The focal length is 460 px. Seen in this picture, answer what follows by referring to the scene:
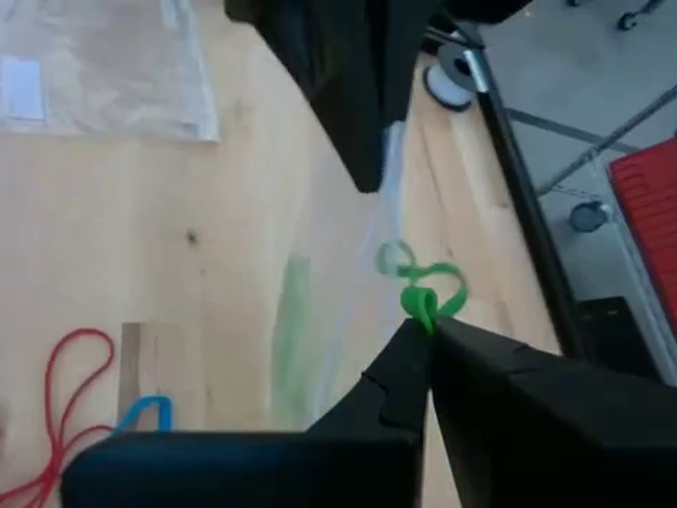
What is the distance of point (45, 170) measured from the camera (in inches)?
11.70

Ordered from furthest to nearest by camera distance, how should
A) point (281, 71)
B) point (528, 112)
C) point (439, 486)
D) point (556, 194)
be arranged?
point (528, 112) > point (556, 194) > point (281, 71) > point (439, 486)

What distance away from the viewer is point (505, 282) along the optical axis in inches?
16.42

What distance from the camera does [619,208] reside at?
1222 millimetres

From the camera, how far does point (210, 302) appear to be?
0.986 feet

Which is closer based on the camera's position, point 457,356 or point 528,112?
point 457,356

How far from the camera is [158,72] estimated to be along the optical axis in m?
0.364

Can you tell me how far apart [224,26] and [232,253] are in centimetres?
22.4

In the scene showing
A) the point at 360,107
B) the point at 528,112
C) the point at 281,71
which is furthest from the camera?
the point at 528,112

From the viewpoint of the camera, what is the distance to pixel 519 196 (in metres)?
0.469

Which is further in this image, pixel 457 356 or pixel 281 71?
pixel 281 71

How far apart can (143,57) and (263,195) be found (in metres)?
0.142

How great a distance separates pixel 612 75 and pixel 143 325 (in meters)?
3.179

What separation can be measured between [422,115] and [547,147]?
1.728 meters

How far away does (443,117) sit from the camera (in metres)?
0.492

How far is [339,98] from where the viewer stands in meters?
0.139

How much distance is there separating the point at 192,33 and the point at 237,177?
0.144 m

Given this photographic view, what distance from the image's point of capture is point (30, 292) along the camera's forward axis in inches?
10.40

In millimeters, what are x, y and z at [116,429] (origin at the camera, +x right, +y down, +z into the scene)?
(-116, 92, 250)

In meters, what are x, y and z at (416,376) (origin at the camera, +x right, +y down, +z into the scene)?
(0.012, 0.019, 0.071)

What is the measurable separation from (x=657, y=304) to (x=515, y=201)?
0.892 m

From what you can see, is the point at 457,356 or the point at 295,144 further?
the point at 295,144

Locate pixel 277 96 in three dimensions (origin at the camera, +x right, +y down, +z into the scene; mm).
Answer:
(-52, -136, 403)
